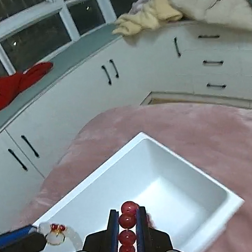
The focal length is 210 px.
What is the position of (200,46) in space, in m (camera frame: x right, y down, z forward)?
(0.451, -0.507, 1.210)

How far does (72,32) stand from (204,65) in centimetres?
116.7

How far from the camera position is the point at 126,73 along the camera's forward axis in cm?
140.9

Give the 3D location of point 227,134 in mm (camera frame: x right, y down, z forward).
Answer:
(190, 10, 370)

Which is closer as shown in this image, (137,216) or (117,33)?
(137,216)

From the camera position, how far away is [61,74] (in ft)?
3.330

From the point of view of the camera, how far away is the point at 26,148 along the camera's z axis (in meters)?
0.886

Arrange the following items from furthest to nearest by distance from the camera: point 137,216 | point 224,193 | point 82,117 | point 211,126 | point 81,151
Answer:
point 82,117 > point 81,151 > point 211,126 > point 224,193 > point 137,216

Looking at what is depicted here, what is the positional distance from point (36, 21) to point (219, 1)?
132.6 cm

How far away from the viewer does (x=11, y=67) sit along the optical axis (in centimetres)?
136.8

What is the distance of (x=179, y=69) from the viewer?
140.8 cm

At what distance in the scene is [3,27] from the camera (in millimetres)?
1248

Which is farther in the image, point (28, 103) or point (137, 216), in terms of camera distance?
point (28, 103)

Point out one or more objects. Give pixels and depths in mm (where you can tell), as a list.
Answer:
- white box [163,186]: 359 mm
- red bead bracelet [128,236]
- pale translucent beads [61,235]

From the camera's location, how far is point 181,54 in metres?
1.322

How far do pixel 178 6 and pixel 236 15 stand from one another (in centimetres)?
32.8

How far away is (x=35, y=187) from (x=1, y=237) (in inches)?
34.87

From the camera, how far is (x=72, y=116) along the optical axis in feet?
3.568
